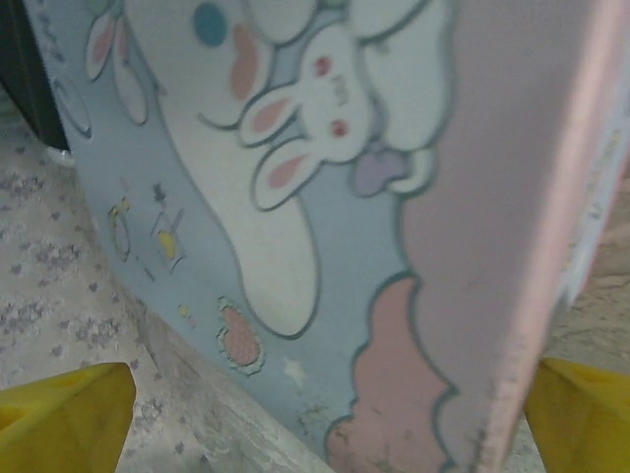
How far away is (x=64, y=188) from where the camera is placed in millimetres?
523

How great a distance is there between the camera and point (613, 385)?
0.241 ft

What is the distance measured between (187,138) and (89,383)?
5.4 centimetres

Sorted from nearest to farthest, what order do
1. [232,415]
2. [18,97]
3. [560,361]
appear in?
[560,361]
[18,97]
[232,415]

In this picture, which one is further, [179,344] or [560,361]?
[179,344]

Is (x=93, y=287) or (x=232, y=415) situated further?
(x=93, y=287)

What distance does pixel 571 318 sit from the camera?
103 mm

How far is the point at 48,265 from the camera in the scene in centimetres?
49.0

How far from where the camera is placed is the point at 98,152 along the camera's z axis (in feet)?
0.351

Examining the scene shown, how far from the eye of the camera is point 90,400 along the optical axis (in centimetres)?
7.7

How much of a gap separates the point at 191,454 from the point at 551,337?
1.552 ft

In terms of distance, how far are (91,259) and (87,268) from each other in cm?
1.4

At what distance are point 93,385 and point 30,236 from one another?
1.734ft

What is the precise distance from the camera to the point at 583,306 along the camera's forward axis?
0.329ft

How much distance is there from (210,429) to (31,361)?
235 millimetres

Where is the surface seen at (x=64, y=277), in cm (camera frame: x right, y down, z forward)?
(-32.0, 5.2, 49.3)

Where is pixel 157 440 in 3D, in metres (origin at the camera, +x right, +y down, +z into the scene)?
(-0.186, 0.243, 0.456)

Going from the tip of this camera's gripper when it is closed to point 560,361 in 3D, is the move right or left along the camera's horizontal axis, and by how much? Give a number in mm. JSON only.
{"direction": "right", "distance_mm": 53}

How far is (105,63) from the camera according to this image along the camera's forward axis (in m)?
0.086

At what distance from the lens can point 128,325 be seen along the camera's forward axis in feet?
1.574

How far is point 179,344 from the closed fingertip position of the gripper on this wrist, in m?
0.294

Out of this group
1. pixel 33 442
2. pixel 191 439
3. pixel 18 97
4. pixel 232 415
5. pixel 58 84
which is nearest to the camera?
pixel 33 442

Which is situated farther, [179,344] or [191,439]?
[191,439]

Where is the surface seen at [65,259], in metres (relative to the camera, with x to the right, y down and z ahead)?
(-0.325, 0.030, 0.503)

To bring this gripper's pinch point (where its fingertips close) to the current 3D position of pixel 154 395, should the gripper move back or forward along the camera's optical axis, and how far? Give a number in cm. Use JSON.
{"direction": "forward", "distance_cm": 38.4}

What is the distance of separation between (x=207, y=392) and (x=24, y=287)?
29.8cm

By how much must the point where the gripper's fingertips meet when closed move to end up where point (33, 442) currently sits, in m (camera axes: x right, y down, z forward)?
(-0.048, -0.001, -0.030)
